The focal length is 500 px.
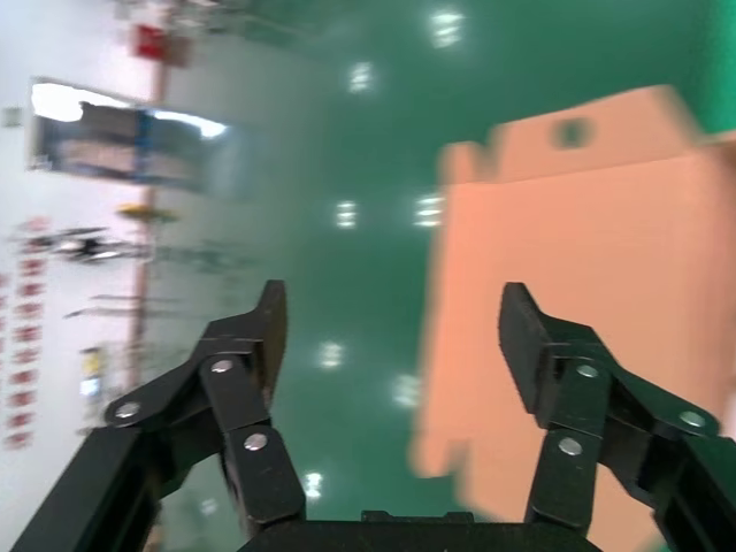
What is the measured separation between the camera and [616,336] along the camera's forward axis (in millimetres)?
352

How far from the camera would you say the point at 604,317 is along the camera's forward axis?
14.26 inches

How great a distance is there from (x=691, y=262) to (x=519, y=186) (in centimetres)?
16.9

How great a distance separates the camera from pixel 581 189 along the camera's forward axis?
1.290 feet

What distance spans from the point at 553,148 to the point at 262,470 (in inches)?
15.58

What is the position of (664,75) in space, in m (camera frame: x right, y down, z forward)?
(0.210, -0.142, 0.354)

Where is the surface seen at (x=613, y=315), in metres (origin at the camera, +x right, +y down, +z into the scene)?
(0.175, 0.029, 0.357)

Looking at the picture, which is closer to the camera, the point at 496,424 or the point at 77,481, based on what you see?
the point at 77,481

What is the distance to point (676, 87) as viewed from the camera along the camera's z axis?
1.134 feet

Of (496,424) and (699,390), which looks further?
(496,424)

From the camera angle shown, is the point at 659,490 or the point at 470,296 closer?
the point at 659,490

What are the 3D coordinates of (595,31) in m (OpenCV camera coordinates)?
(0.184, -0.198, 0.406)

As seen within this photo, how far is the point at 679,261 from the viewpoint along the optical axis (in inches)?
12.63

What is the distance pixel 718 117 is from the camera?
320 millimetres

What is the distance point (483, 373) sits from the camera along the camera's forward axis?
461mm

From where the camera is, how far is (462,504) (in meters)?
0.470

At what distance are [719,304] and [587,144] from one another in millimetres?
152

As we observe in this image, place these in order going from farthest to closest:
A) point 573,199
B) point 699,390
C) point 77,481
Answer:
point 573,199, point 699,390, point 77,481

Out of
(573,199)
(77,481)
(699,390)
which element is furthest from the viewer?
(573,199)

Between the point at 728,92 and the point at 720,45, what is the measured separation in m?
0.034

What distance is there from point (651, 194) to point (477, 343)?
0.196 metres

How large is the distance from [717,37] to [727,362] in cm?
21.0

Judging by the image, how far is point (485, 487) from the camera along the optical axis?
446 millimetres
